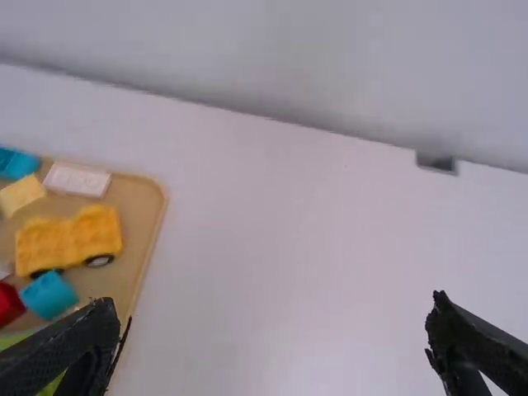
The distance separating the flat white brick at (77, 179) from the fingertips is 0.35 m.
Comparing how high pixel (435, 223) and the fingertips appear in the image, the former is higher.
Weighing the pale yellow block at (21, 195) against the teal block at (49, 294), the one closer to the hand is the teal block.
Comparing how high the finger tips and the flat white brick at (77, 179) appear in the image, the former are lower.
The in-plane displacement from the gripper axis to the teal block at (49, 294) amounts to 0.20 m to the left and 0.13 m down.
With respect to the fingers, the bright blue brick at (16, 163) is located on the left.
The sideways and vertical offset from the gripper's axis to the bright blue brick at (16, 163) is 0.28 m to the left and 0.04 m down.
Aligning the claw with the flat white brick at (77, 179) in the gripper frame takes 0.22 m to the left and 0.07 m down.
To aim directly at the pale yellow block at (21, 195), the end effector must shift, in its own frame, down.
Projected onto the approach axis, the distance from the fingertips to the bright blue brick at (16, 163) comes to 0.26 m.
